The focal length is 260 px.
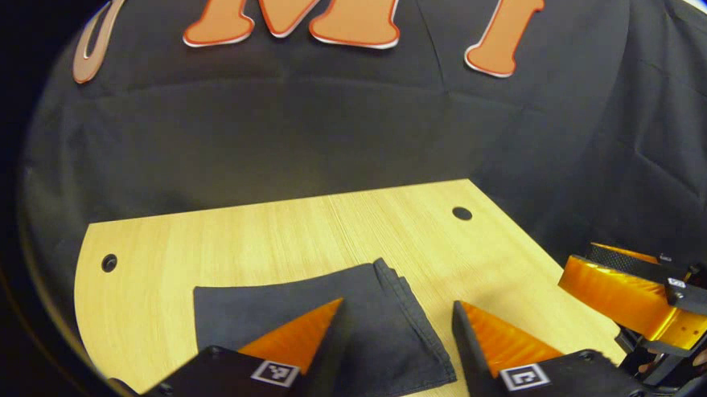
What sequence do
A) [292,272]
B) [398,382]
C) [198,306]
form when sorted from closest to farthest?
[398,382] < [198,306] < [292,272]

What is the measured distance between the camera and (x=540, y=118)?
1.906 feet

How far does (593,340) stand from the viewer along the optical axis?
285mm

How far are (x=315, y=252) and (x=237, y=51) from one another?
0.449m

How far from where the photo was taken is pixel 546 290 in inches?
16.87

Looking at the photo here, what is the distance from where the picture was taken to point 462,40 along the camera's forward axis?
1.256ft

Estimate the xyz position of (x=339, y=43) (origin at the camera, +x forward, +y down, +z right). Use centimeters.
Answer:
(36.0, -29.1, -3.7)

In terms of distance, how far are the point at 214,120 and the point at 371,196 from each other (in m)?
0.442

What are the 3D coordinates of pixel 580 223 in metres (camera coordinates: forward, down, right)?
(0.865, 0.144, 1.059)

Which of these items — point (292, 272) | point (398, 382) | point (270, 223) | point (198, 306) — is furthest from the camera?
point (270, 223)

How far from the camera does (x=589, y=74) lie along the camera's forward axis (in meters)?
0.456

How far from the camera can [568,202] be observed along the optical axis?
2.808ft

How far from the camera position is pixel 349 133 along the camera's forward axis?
1.682ft

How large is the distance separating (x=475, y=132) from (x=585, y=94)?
1.547 feet

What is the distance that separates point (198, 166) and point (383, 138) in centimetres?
41.2

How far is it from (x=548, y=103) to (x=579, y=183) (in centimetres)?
52.6

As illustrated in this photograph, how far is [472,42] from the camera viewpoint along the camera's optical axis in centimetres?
38.5

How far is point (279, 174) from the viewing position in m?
0.556

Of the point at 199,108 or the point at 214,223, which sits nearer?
the point at 199,108

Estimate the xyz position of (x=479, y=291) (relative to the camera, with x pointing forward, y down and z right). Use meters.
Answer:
(0.440, 0.216, 0.245)

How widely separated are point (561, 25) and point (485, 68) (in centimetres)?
30.6

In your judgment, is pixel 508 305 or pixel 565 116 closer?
pixel 508 305
